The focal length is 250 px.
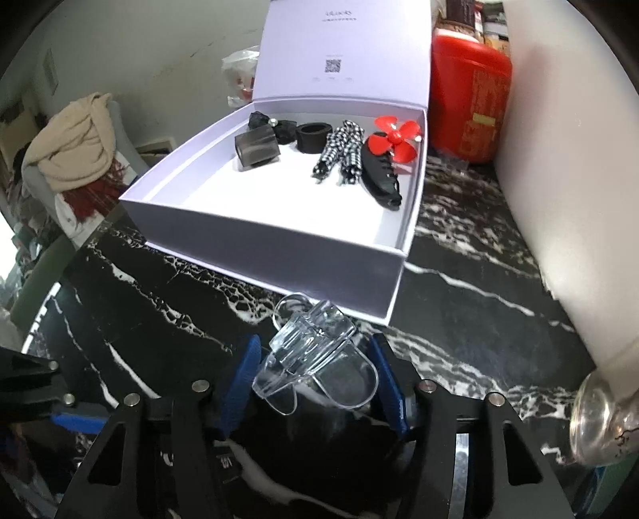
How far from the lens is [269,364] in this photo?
122mm

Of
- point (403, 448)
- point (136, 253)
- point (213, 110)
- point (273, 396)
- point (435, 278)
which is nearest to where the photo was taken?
point (403, 448)

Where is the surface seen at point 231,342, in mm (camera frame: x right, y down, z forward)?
(-49, 41, 136)

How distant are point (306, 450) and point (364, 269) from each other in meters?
0.09

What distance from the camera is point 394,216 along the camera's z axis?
0.593 ft

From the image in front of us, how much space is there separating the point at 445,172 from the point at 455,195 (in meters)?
0.04

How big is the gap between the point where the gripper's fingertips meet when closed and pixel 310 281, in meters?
0.03

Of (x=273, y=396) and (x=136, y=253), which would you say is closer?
(x=273, y=396)

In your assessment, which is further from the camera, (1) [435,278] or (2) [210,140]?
(2) [210,140]

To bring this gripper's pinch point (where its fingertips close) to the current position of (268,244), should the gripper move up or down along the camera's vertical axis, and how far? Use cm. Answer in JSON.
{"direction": "up", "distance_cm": 5.0}

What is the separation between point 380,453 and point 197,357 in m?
0.12

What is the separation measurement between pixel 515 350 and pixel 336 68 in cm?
32.1

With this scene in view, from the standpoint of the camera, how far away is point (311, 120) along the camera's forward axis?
0.27 meters

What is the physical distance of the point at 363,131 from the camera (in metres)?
0.23

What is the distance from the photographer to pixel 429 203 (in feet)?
0.64

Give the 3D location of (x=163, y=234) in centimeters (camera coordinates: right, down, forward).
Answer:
(-11.8, -3.0, 16.5)

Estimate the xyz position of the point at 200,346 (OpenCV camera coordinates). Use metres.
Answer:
(-0.071, 0.046, 0.136)

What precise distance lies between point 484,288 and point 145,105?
1.08 metres

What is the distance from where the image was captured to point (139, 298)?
6.39 inches

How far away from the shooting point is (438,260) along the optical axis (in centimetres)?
15.7

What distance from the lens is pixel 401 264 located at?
9.3 centimetres

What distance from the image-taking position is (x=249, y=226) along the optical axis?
0.11m

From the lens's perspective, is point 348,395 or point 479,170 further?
point 479,170

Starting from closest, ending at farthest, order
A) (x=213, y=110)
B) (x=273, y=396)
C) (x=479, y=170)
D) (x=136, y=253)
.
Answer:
1. (x=273, y=396)
2. (x=136, y=253)
3. (x=479, y=170)
4. (x=213, y=110)

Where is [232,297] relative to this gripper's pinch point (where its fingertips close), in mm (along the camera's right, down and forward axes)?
(-56, -20, 26)

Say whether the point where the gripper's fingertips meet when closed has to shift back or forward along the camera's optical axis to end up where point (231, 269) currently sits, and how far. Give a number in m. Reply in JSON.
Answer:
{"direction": "forward", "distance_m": 0.032}
